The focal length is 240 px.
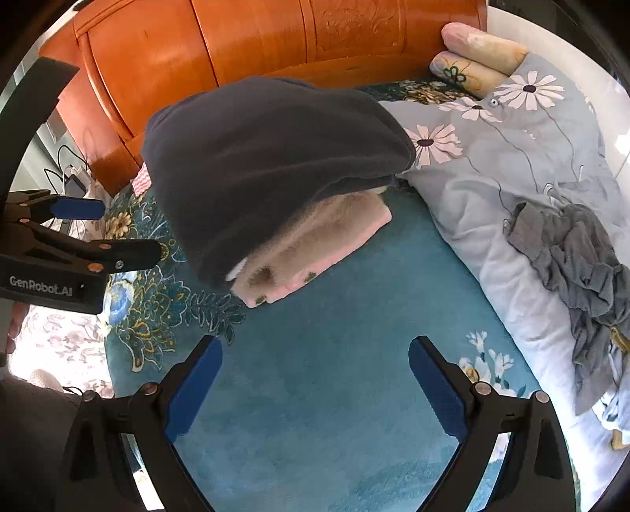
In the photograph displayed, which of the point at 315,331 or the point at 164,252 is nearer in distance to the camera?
the point at 315,331

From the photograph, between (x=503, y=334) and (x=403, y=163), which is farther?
(x=503, y=334)

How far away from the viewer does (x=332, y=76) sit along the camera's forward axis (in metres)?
0.584

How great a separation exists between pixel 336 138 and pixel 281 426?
0.288 m

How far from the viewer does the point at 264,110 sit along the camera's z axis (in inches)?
6.78

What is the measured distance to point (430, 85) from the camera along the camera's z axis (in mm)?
601

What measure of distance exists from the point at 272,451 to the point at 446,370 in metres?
0.240

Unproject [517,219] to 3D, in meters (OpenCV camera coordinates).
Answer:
(0.293, -0.071, 0.249)

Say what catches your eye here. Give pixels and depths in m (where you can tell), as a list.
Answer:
- teal floral bedspread (335,394): 0.243 m
- pink folded garment (315,244): 0.293 m
- crumpled grey garment (583,256)

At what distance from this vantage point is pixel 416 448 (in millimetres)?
199

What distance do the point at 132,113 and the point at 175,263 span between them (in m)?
0.427

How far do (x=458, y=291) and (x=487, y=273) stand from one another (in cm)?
4.7

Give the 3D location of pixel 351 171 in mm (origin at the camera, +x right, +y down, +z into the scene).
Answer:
(26, -66, 153)

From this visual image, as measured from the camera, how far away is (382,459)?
0.198 metres

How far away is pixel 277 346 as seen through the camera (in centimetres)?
27.5

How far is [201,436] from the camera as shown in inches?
8.76

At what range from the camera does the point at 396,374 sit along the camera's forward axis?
24.5 cm
